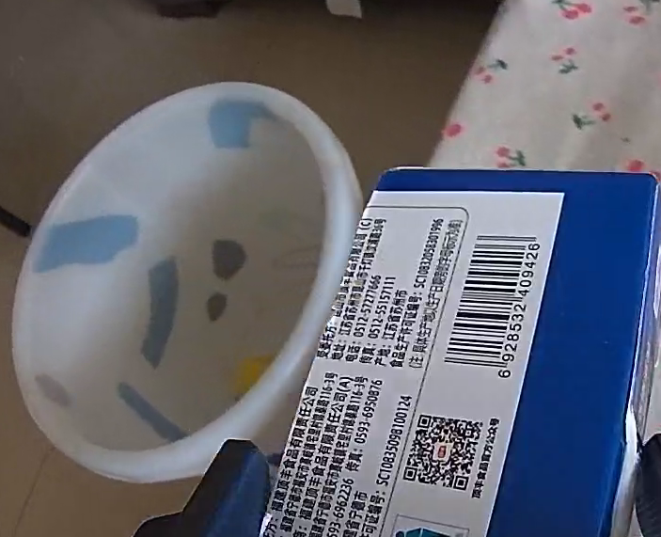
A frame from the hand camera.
Operator: Please tell me the depth of the surface at (589, 72) as seen from the camera. (Unit: cm) Leave out the unit.
Robot: 22.3
Operator: Please tell me the depth of the surface at (507, 19) as seen from the camera. (Unit: cm) Leave out the unit.
Robot: 25.5
Operator: Please tell me the depth of the surface at (181, 127) as seen from the camera. (Unit: cm) Leave out the unit.
Robot: 33.9
